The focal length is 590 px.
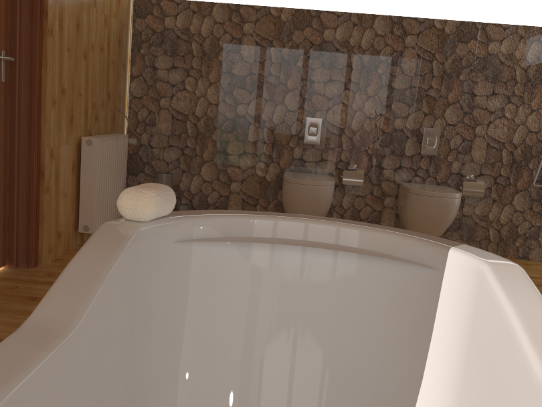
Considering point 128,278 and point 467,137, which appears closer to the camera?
point 128,278

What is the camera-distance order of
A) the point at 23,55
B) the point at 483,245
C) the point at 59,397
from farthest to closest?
the point at 483,245 → the point at 23,55 → the point at 59,397

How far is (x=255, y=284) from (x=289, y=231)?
157 mm

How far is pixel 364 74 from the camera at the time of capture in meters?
4.47

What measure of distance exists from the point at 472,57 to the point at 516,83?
14.6 inches

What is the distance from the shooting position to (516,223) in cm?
459

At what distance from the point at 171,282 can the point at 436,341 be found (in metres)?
0.61

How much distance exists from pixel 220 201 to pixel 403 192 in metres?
1.40

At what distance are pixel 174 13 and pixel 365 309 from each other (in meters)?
3.58

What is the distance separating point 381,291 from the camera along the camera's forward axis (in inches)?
56.3

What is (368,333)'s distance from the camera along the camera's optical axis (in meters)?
1.44

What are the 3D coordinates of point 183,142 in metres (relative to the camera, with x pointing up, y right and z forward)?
(0.47, -0.68, 4.60)

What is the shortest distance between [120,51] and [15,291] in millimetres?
2160

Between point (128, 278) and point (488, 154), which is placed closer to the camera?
point (128, 278)

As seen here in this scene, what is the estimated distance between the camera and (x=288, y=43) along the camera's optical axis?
4.46 metres

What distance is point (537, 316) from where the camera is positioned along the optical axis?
1033 mm

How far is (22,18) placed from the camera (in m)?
2.98

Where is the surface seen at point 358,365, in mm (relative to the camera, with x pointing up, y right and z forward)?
(-395, 212, 1442)

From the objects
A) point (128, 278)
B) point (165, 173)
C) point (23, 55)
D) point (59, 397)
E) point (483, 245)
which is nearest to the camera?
point (59, 397)

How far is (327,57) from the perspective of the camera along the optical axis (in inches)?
176

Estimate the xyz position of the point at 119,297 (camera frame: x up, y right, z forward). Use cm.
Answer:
(-18, -29, 111)

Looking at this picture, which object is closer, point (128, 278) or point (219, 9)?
point (128, 278)

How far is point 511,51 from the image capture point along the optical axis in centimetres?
440
